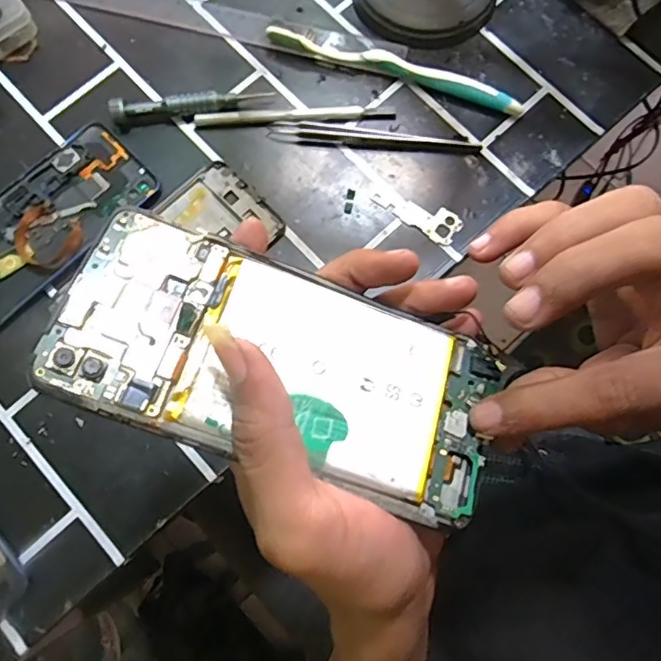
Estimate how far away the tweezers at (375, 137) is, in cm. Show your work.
Opposite edges: (269, 127), (480, 151)
Actual size parallel to the image plane ≈ 14.9 cm
Size in the image = √((480 − 269)² + (151 − 127)²) = 212 px
Focal length ≈ 570 px
Depth = focal length × actual size / size in the image = 570 × 14.9 / 212 = 40.1 cm
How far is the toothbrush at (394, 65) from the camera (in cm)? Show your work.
Opposite edges: (265, 29), (521, 104)
Actual size parallel to the image plane ≈ 18.9 cm
Size in the image = √((521 − 265)² + (104 − 29)²) = 267 px
Depth = focal length × actual size / size in the image = 570 × 18.9 / 267 = 40.3 cm
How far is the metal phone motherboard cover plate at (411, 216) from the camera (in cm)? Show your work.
Opposite edges: (374, 193), (451, 242)
Actual size parallel to the image plane ≈ 6.2 cm
Size in the image = √((451 − 374)² + (242 − 193)²) = 91 px
Depth = focal length × actual size / size in the image = 570 × 6.2 / 91 = 38.8 cm
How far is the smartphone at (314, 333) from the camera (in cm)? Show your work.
Opposite edges: (59, 303), (485, 456)
Actual size parallel to the image plane ≈ 15.4 cm
Size in the image = √((485 − 59)² + (456 − 303)²) = 453 px
Depth = focal length × actual size / size in the image = 570 × 15.4 / 453 = 19.4 cm
